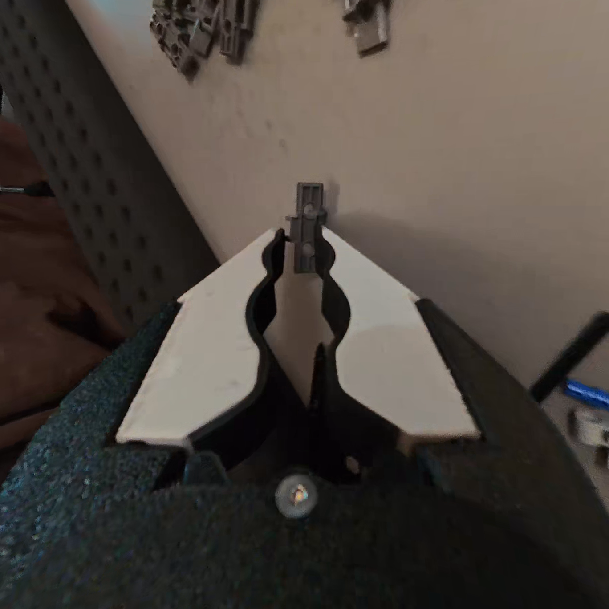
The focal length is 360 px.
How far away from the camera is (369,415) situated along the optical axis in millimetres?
69

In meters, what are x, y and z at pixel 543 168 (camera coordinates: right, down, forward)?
(0.073, -0.042, 0.106)

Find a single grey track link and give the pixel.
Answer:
[307, 223]

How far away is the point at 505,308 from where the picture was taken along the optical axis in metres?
0.12

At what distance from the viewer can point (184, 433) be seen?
0.07m

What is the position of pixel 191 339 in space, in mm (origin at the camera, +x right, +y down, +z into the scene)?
(-26, 7, 84)

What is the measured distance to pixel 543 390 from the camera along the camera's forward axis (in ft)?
0.39

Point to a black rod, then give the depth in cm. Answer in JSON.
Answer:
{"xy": [572, 353], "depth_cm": 11.2}

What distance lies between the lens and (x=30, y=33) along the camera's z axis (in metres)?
0.23

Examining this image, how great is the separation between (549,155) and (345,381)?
0.09 metres

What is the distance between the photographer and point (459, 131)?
0.378 feet

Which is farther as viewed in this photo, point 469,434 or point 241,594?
point 469,434

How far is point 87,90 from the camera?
0.689 feet

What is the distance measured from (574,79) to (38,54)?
1.015 feet

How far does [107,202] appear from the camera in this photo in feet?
0.71

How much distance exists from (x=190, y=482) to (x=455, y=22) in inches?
5.69

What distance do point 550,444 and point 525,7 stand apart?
0.385ft
